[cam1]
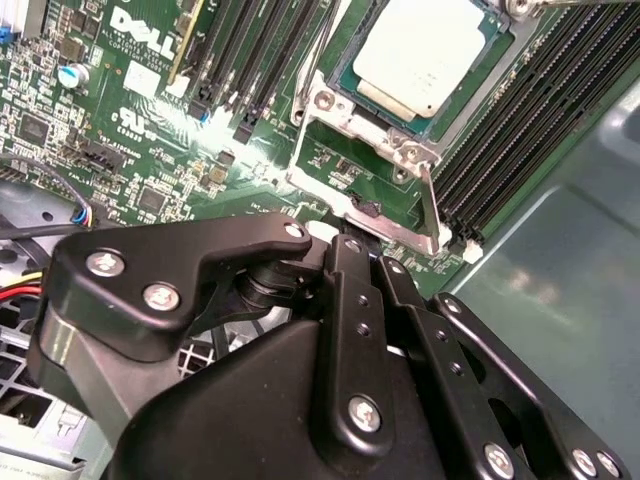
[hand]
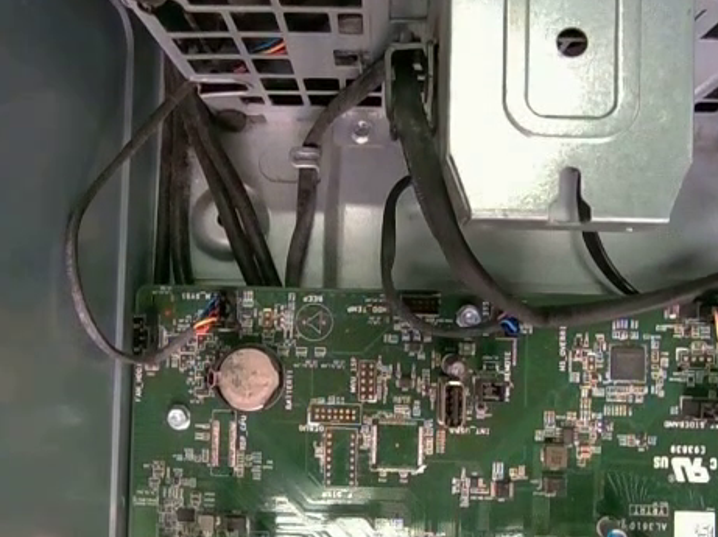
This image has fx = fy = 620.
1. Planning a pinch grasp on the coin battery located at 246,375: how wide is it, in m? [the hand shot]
0.021 metres
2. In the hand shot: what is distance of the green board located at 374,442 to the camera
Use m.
0.201 metres
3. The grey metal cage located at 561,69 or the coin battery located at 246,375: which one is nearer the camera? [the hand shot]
the grey metal cage
